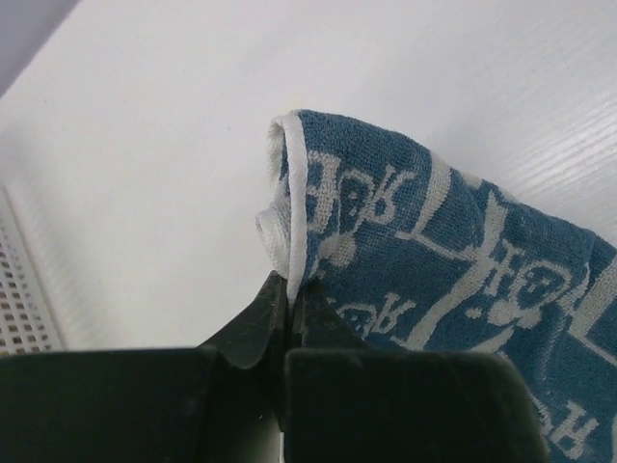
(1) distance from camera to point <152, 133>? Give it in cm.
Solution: Close to 31.6 cm.
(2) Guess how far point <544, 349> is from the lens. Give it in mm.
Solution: It's roughly 180 mm from the lens.
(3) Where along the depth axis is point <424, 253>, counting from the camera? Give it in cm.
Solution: Looks like 14.0 cm.
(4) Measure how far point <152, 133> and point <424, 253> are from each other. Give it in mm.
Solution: Close to 266 mm.
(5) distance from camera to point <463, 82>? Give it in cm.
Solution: Point <463, 82> sits about 21.7 cm away.
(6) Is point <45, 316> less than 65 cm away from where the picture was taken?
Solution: Yes.
